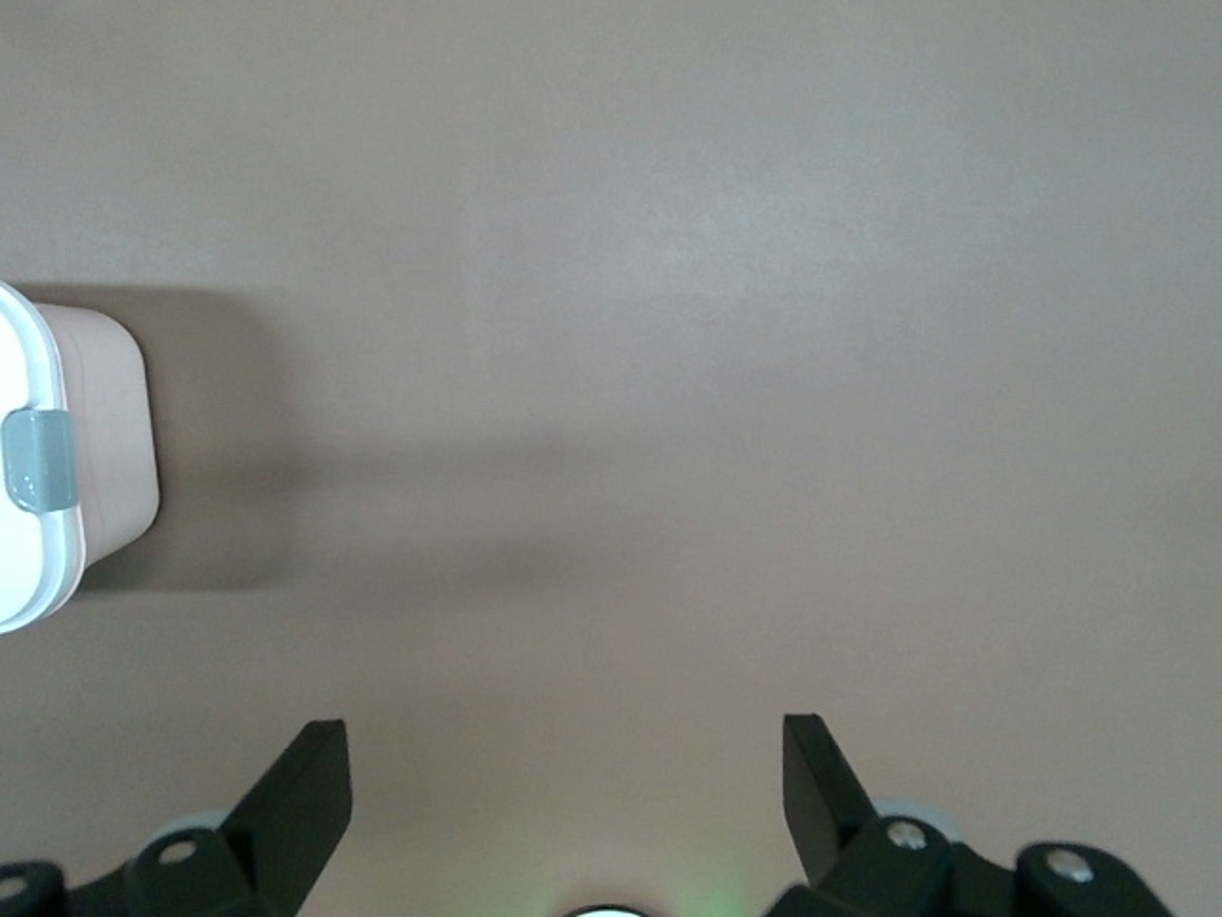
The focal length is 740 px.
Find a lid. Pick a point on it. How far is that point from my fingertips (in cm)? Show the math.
Where the fingertips would meet: pixel (567, 730), depth ≈ 16.4 cm
Lid: pixel (41, 511), depth ≈ 41.9 cm
Forward = object depth - fingertip depth = 41.9 - 16.4 = 25.5 cm
Right of the fingertips ≈ -31.8 cm
Down from the fingertips ≈ -3.1 cm
Straight-line distance = sqrt(forward^2 + right^2 + down^2) = sqrt(25.5^2 + (-31.8)^2 + (-3.1)^2) = 40.9 cm
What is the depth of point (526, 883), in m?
0.69
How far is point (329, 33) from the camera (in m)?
0.56
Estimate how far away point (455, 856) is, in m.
0.68
